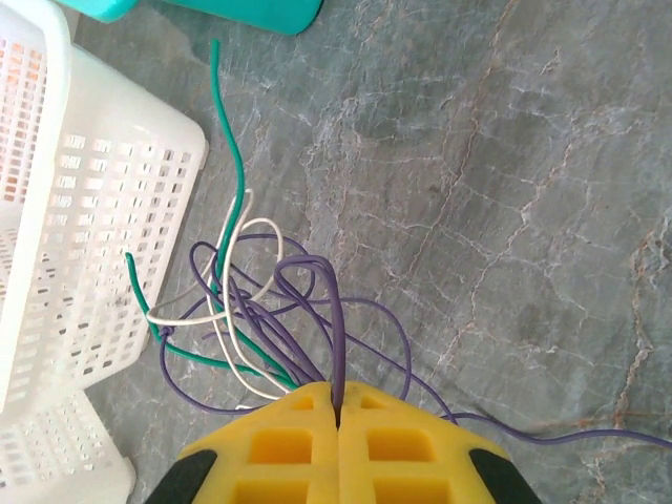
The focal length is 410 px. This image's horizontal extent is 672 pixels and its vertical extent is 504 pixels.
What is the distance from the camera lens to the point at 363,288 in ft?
0.652

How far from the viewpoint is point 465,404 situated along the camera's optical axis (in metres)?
0.166

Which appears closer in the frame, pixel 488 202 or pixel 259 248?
pixel 488 202

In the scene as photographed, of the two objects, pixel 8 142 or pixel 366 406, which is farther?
pixel 8 142

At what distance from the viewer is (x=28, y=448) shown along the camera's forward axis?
0.287m

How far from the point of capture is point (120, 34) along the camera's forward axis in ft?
1.206

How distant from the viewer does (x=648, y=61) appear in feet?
0.437

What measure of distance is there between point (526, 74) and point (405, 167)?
0.196ft

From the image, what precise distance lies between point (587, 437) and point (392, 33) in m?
0.185

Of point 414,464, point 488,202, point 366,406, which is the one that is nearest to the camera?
point 414,464

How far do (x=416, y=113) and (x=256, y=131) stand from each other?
10.8 cm

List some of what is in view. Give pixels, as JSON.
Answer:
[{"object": "purple cable", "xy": [339, 326]}, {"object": "green cable", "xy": [229, 135]}, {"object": "white cable", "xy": [228, 255]}]

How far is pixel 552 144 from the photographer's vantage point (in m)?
0.150

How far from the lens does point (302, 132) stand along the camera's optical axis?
226 millimetres

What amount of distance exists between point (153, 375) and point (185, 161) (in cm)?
16.9

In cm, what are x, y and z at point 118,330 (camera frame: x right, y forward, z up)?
(-15.2, 27.8, -5.6)

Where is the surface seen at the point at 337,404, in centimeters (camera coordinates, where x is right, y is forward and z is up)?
(-0.1, 7.9, -3.0)

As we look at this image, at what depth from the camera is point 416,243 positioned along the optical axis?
182 millimetres
